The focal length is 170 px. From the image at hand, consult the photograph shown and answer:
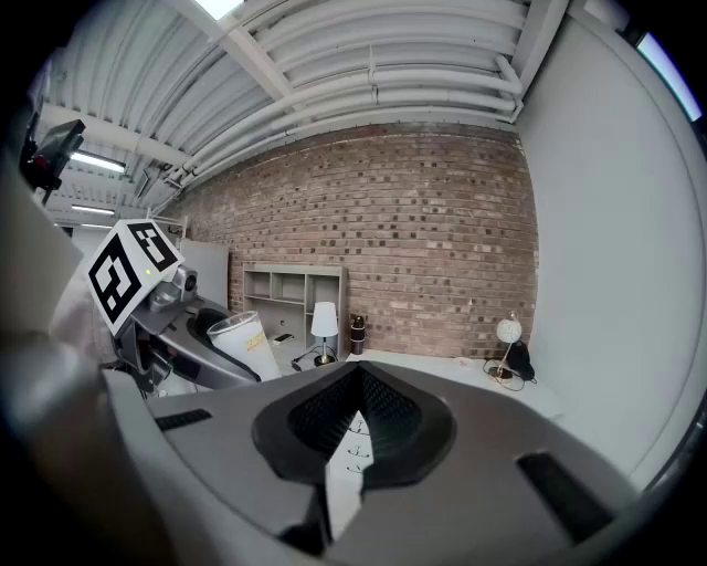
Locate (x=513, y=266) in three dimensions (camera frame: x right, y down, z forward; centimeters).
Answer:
(101.6, -10.0, 86.8)

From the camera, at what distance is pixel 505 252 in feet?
2.881

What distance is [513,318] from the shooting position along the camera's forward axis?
0.684 meters

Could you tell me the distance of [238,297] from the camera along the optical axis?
4.930 feet

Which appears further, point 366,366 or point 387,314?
point 387,314

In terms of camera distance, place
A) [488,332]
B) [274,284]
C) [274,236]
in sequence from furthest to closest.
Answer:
[274,236], [274,284], [488,332]

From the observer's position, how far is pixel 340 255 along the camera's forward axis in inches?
46.27

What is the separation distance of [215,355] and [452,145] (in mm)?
1545

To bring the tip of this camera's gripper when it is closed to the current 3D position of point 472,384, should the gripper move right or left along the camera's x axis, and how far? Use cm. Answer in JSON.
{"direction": "right", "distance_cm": 61.0}

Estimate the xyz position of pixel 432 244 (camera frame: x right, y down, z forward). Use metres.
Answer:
(0.472, -0.239, 1.007)

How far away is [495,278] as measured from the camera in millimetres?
907

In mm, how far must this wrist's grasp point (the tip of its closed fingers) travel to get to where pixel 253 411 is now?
68

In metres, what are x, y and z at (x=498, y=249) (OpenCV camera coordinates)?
(0.909, -0.214, 0.891)

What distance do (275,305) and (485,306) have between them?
1.585 meters

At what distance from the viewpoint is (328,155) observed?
1.162 metres

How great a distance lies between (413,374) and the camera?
0.091 meters

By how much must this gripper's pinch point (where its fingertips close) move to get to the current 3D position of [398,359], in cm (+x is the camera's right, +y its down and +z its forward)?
(26.3, 45.1, 90.8)

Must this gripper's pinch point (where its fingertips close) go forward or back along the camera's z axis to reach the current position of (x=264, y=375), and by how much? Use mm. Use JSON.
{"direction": "forward", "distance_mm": 31}

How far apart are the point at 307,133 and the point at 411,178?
1.039 metres

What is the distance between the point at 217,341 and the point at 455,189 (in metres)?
1.311

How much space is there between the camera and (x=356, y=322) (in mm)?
1057

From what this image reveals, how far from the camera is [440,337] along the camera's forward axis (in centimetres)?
102.2

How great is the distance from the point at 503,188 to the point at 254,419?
1.476m

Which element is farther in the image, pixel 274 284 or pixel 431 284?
pixel 274 284

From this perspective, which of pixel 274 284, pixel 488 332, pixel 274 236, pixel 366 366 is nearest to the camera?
pixel 366 366

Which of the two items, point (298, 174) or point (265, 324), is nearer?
point (298, 174)

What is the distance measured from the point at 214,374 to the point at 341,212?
47.40 inches
